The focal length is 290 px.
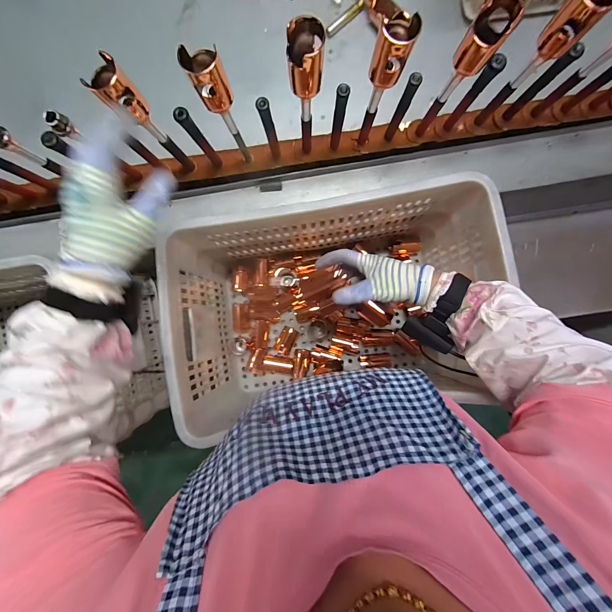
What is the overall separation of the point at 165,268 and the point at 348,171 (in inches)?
14.56

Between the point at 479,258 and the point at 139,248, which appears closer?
the point at 139,248

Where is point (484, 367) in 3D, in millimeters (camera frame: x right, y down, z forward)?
(218, 76, 350)

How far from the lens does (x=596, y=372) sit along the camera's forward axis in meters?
0.28

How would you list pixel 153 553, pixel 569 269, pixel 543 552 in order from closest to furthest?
pixel 543 552, pixel 153 553, pixel 569 269

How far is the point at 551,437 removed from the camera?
235mm

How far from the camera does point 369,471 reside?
9.09 inches

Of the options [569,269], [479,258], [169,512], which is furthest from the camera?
[569,269]

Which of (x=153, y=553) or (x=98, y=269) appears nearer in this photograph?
(x=153, y=553)

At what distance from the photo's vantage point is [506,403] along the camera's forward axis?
36.3 cm

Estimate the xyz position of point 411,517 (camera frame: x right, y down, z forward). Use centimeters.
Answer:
(7.3, 14.5, 19.6)

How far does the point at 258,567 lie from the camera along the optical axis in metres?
0.19

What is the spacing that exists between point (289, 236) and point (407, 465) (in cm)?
41.1

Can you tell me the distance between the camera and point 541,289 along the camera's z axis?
758mm

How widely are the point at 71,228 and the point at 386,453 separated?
0.36m

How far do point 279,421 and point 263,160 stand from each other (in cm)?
46.0

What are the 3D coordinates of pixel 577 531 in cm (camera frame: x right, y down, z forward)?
(16.1, 13.4, 17.0)

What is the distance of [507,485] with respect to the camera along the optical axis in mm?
198

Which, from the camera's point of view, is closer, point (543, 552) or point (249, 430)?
point (543, 552)

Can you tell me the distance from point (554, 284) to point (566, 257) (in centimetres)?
6.9

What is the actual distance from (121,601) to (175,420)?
0.26 metres

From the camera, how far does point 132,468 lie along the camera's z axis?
1.32 m

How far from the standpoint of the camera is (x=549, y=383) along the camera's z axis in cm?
30.9
